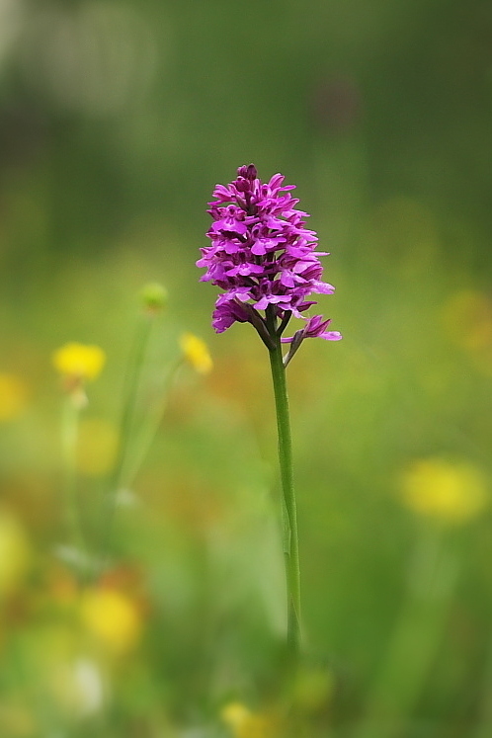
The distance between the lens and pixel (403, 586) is 609 mm.
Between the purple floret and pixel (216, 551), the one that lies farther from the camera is pixel (216, 551).
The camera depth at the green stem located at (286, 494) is 401 mm.
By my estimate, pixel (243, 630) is 553 mm from the camera.
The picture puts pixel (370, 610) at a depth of 594 mm.
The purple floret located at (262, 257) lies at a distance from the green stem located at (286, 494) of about 76 mm.
